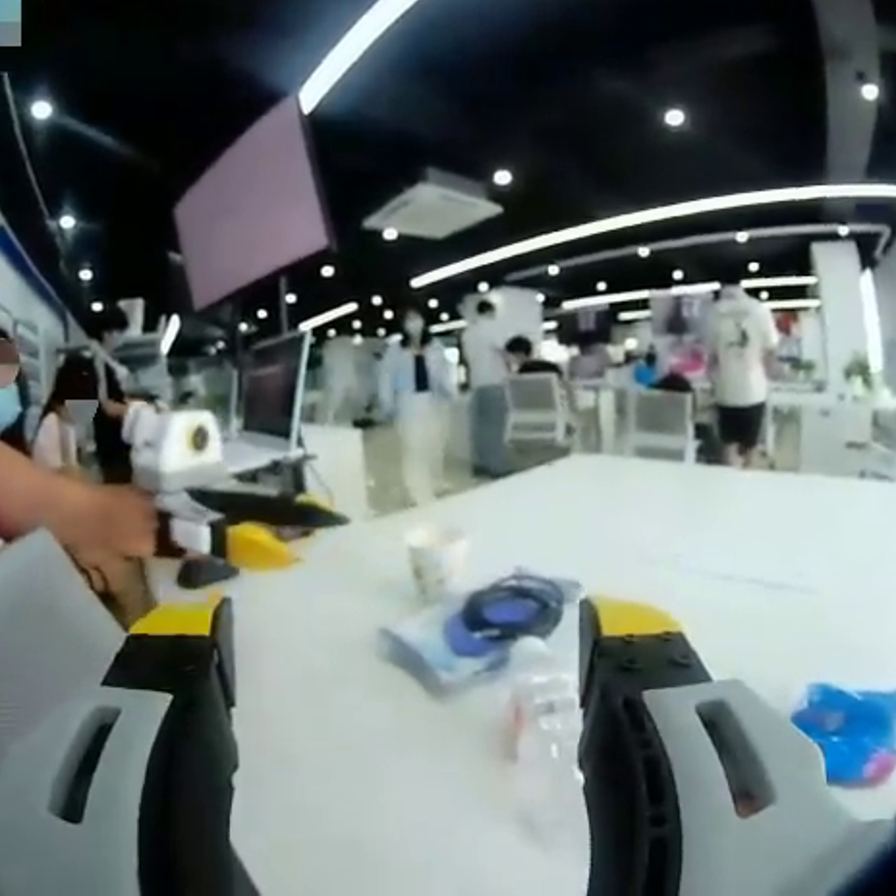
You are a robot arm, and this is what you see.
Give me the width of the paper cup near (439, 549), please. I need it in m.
About 0.062 m, judging by the image.
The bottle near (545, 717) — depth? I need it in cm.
It's roughly 19.8 cm from the lens.
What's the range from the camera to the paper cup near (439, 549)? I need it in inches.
The depth is 17.2 in.
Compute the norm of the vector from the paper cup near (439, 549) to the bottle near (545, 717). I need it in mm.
Roughly 249 mm.
